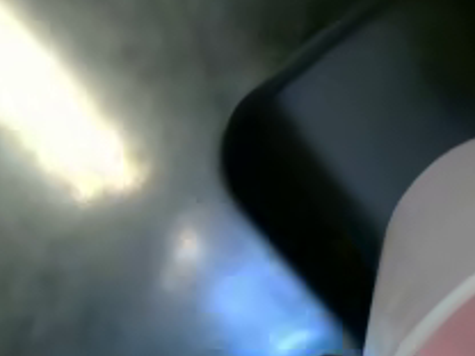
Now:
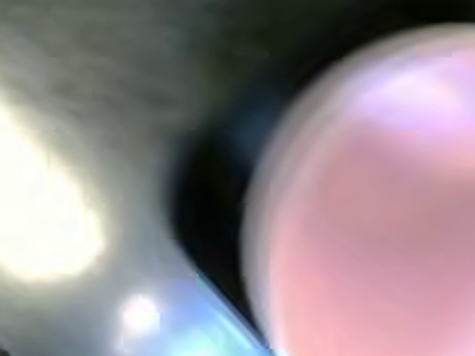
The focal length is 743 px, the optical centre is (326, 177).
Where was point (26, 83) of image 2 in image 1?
[94, 47]
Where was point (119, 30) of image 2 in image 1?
[177, 1]
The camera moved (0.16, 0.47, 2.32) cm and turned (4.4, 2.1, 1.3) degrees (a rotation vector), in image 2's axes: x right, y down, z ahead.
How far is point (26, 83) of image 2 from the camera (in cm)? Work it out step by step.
Same point in image 1: (94, 47)
Lens distortion: small
Corrected for the turn = (94, 47) rotated by (-4.4, -2.1, -1.3) degrees = (64, 110)
Parallax in x = 64 - 26 = 38 px
Pixels from centre = 64 - 326 = -262 px
Depth = (focal length × move right - pixels from centre × move ahead) / parallax = (743 × 0.16 - (-262) × 2.32) / 38 = (118.88 - (-607.84)) / 38 = 726.72 / 38 = 19.1 cm
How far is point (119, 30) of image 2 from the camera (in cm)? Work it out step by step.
Same point in image 1: (177, 1)
Lens distortion: small
Corrected for the turn = (177, 1) rotated by (-4.4, -2.1, -1.3) degrees = (148, 63)
Parallax in y = 63 - 30 = 33 px
Pixels from centre = 63 - 177 = -114 px
Depth = (focal length × move down - pixels from centre × move ahead) / parallax = (743 × 0.47 - (-114) × 2.32) / 33 = (349.21 - (-264.48)) / 33 = 613.69 / 33 = 18.6 cm
